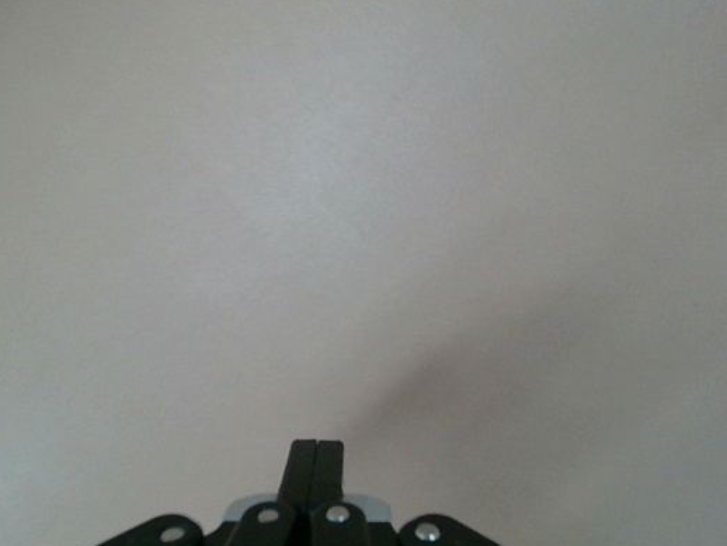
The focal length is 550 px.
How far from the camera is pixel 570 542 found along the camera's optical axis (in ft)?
1.19

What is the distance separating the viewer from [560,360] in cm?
34.8

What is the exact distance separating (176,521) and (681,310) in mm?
334

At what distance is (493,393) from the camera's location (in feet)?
1.14

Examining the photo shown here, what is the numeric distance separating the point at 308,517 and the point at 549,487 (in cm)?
28.2

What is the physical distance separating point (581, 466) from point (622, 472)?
1.06 inches

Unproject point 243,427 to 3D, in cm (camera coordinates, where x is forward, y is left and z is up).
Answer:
(34.4, 7.6, -9.8)

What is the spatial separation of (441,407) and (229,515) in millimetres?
230

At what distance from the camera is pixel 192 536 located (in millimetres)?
109

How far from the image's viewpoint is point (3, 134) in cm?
32.7

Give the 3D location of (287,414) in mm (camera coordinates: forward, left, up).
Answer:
(344, 48, -89)

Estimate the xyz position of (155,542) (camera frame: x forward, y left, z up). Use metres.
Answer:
(0.105, 0.041, -0.053)

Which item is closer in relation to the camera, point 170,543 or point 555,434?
point 170,543

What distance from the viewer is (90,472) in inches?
13.68

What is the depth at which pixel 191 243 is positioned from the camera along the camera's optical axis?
1.097 ft

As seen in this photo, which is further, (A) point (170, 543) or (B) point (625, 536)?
(B) point (625, 536)

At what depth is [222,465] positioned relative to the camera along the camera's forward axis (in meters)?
0.35

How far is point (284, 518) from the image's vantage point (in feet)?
0.38

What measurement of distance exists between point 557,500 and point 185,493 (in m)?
0.24

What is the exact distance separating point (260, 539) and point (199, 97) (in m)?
0.29
